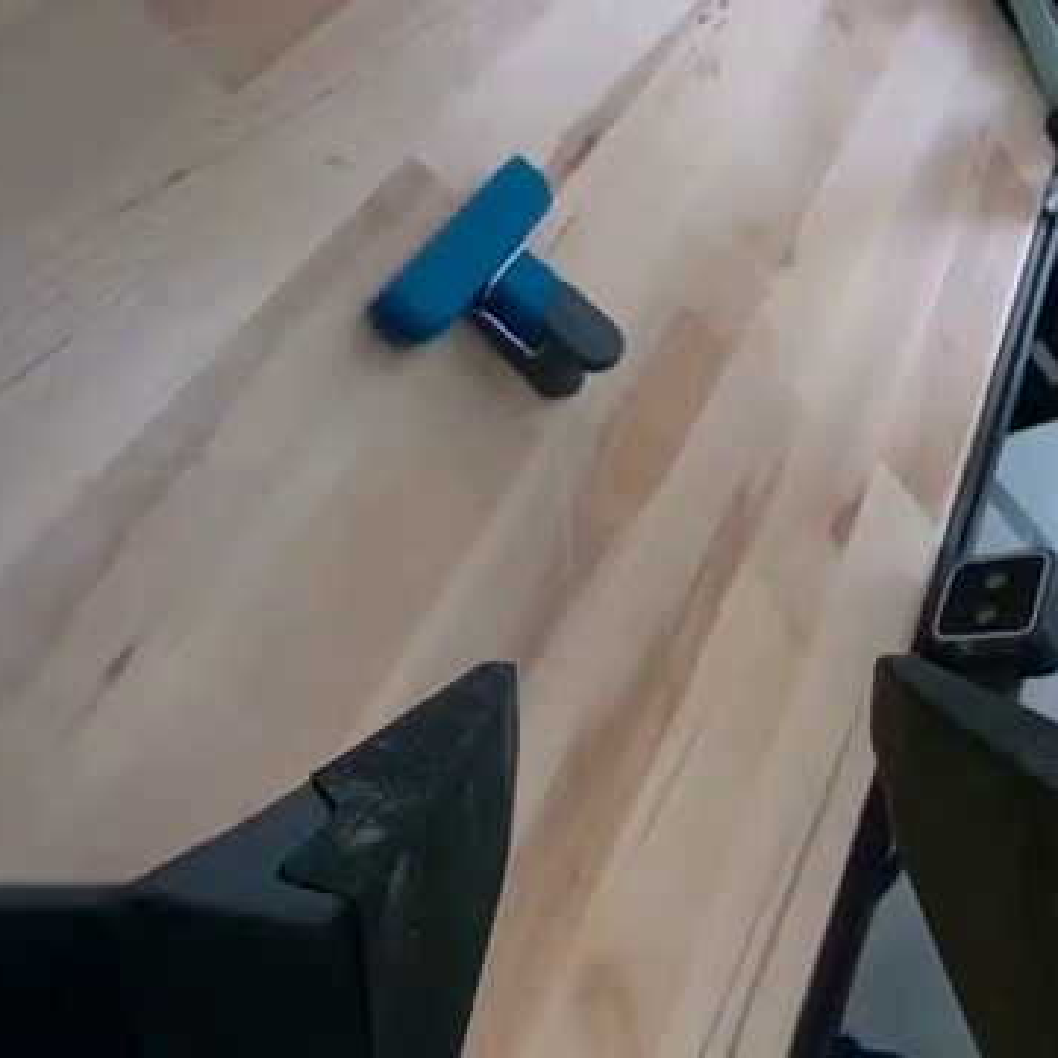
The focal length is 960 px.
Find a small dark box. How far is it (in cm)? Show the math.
Location: (1006, 603)
Opposite edges: (1003, 556), (1003, 677)
Apparent size = 677 − 556 = 121 px
True size ≈ 5.1 cm
Distance from the camera = focal length × true size / apparent size = 960 × 5.1 / 121 = 40.5 cm
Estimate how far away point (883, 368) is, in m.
0.433
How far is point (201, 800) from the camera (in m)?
0.223
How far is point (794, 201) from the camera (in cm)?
42.1
